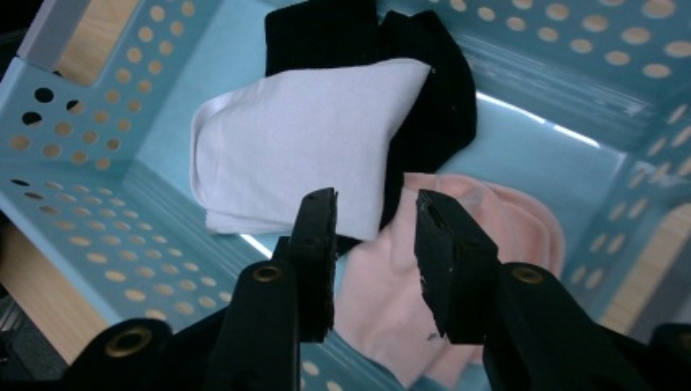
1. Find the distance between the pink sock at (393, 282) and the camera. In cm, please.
approx. 17.1 centimeters
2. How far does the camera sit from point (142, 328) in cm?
approx. 5.9 centimeters
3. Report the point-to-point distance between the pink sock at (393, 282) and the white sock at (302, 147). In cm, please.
approx. 8.0 centimeters
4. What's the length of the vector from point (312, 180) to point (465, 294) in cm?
approx. 11.5 centimeters
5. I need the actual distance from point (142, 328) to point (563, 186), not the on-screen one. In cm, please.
approx. 17.9 centimeters
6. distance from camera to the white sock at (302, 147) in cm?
approx. 17.7 centimeters
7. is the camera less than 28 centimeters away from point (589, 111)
yes
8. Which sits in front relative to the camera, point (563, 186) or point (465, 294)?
point (465, 294)
